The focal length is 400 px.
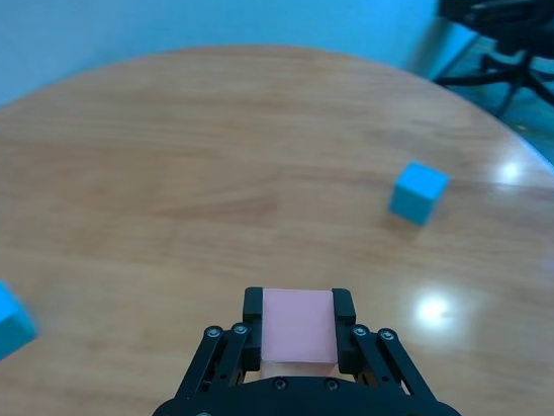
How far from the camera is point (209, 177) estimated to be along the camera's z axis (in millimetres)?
345

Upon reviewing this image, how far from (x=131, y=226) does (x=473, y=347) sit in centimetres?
25.1

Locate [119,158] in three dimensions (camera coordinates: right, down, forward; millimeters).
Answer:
(-146, -46, 366)

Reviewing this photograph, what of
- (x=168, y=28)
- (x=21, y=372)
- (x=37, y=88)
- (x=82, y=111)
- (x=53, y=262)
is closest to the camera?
(x=21, y=372)

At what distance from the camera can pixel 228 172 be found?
34.9 cm

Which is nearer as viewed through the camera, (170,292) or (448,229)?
(170,292)

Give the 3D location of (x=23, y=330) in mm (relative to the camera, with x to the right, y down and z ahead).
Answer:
(-153, 74, 237)

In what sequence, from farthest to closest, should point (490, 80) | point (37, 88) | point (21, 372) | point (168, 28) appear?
1. point (490, 80)
2. point (168, 28)
3. point (37, 88)
4. point (21, 372)

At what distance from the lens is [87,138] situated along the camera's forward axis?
389 millimetres

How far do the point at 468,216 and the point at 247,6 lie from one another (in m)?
0.542

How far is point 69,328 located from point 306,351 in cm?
17.7

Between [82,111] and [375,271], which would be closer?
[375,271]

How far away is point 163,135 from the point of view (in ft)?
1.277

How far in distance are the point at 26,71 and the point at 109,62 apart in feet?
0.345

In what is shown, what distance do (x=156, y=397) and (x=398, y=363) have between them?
153 mm

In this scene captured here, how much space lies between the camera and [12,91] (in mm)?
438

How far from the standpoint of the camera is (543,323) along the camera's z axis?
0.806ft

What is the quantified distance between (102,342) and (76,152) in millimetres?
206

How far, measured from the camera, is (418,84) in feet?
1.440

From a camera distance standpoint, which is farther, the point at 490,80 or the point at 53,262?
the point at 490,80

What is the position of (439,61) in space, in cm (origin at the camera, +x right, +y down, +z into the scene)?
(70.8, -64.0, 171.8)

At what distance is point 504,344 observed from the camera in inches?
9.34

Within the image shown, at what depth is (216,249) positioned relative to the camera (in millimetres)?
291
